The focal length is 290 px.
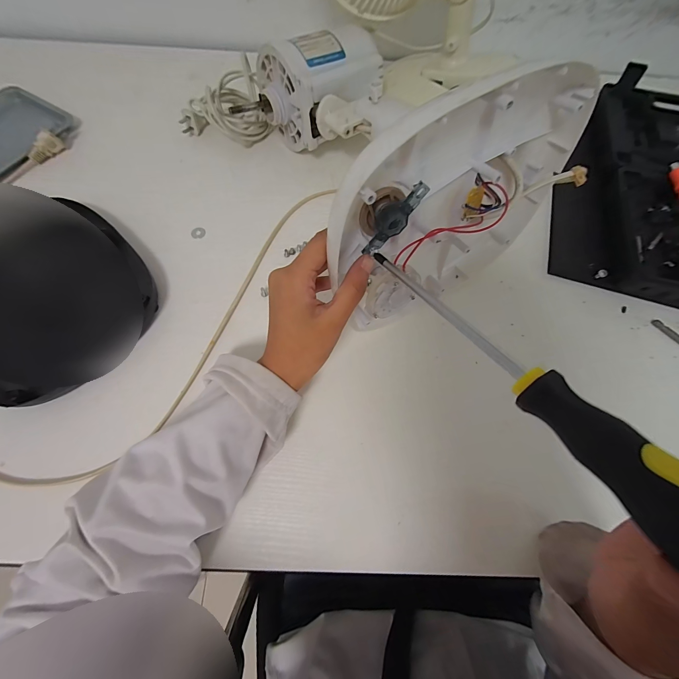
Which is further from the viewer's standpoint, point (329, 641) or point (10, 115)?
point (10, 115)

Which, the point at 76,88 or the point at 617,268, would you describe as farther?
the point at 76,88

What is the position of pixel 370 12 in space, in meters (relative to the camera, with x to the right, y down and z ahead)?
(0.036, -0.378, 0.341)

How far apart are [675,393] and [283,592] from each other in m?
0.54

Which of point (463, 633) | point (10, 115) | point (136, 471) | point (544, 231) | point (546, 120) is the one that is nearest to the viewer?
point (136, 471)

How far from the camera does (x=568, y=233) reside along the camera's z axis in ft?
1.17

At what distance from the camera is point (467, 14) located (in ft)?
1.11

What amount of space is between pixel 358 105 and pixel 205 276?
0.25 metres

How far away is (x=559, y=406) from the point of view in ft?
0.40

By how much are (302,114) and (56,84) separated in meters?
0.41

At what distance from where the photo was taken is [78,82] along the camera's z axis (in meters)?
0.44

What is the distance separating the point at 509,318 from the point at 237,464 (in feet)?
0.99

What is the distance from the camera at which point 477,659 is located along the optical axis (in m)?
0.30

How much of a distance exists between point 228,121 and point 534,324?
440 millimetres

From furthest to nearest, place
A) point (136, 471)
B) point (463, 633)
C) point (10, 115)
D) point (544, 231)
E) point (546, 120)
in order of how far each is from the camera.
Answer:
point (10, 115)
point (544, 231)
point (463, 633)
point (546, 120)
point (136, 471)

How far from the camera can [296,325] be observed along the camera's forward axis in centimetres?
20.7

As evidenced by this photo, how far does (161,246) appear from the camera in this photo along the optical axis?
13.26 inches

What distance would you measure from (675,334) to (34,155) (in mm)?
771

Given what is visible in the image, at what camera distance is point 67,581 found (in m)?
0.17

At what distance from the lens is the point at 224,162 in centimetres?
39.4

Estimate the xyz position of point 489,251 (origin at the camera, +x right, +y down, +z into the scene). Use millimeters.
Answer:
(171, -100, 335)

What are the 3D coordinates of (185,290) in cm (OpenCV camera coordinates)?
(-17.0, -5.4, 32.4)

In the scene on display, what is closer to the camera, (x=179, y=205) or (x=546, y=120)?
(x=546, y=120)
